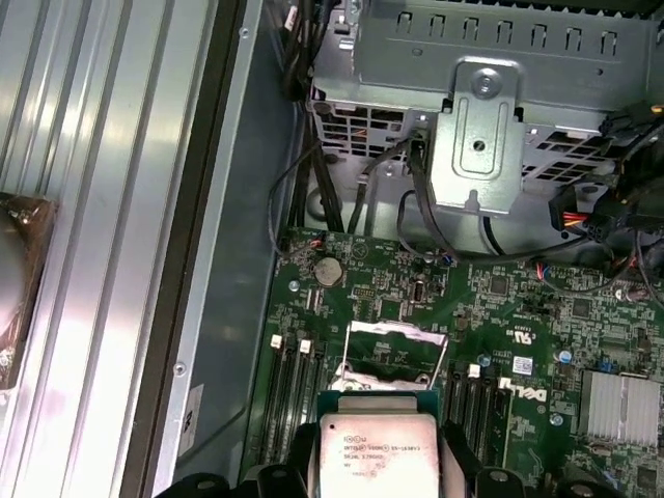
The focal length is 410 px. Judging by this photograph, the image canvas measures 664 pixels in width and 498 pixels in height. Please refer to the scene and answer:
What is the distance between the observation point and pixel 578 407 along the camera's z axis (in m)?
0.284

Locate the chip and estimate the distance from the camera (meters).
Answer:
(377, 457), 0.147 meters

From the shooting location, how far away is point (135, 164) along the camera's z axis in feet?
1.131

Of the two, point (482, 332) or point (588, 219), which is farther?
point (482, 332)

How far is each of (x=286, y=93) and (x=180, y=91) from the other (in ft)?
0.445

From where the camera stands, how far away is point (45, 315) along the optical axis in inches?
13.26

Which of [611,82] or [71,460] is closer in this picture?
[611,82]

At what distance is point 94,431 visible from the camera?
328 millimetres

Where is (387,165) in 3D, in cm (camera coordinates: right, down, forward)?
(4.4, -6.9, 31.7)

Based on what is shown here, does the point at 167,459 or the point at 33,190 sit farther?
the point at 33,190

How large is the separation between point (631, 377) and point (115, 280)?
39.5 cm

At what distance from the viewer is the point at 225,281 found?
0.723 feet

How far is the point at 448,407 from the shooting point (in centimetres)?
28.7

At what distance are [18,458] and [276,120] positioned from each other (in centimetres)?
33.7

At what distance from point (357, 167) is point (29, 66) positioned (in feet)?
0.987

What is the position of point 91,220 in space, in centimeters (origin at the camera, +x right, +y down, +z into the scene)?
(-20.0, -2.9, 34.2)

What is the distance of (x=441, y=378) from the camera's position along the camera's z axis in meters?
0.290

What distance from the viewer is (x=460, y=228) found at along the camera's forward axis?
316 mm
